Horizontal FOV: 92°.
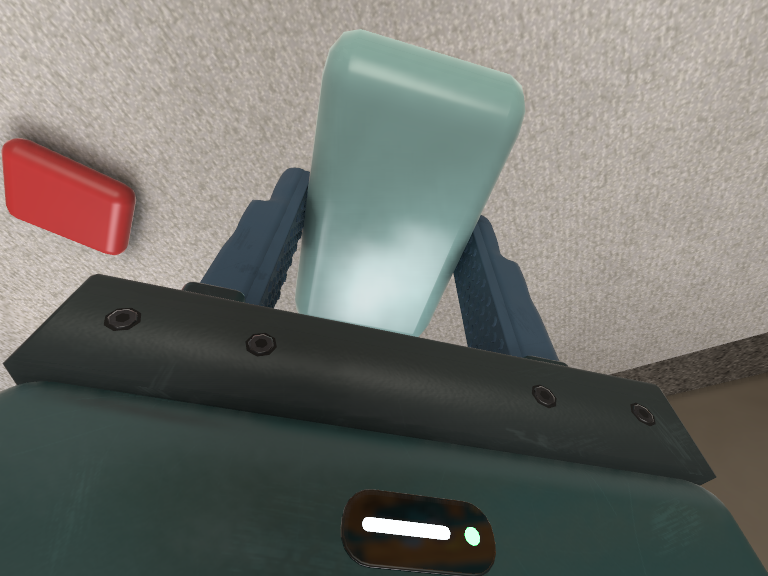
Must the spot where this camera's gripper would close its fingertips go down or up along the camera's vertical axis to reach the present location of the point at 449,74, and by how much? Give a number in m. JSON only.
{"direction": "up", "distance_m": 0.027}

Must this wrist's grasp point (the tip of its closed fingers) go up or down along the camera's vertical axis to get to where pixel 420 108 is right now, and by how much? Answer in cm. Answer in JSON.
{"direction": "up", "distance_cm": 1.8}

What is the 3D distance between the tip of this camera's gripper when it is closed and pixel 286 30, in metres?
0.171

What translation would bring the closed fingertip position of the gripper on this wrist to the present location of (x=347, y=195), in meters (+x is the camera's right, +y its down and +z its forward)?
(-0.012, 0.001, -0.033)

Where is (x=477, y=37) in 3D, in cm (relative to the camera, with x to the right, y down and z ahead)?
(6.0, -15.9, 23.5)

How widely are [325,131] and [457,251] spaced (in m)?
0.059

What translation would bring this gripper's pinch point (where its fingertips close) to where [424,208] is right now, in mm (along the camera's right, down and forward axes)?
(12, 4, -31)

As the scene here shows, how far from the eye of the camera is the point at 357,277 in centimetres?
13.8

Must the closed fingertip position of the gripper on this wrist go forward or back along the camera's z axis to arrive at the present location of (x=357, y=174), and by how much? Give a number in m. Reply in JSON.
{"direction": "back", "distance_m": 0.038}

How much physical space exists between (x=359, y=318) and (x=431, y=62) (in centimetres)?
9.3

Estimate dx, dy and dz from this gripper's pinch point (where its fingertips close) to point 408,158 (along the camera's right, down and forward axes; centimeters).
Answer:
(0.6, -0.8, -4.1)

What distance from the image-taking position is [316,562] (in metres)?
0.040

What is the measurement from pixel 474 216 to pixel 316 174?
53 mm

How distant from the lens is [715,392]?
5.382 feet

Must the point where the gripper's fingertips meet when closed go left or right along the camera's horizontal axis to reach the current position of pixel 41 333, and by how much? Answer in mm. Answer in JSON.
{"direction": "left", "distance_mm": 48}

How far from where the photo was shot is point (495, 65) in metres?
0.245

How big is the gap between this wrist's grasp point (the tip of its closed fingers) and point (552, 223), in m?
0.225

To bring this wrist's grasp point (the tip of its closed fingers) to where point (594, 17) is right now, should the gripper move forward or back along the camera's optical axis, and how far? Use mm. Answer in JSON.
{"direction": "forward", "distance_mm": 78}

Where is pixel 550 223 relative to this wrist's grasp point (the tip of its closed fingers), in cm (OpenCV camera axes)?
(14.3, -2.6, 17.1)

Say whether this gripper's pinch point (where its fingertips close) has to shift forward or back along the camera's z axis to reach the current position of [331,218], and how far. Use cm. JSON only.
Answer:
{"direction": "back", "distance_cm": 2.8}
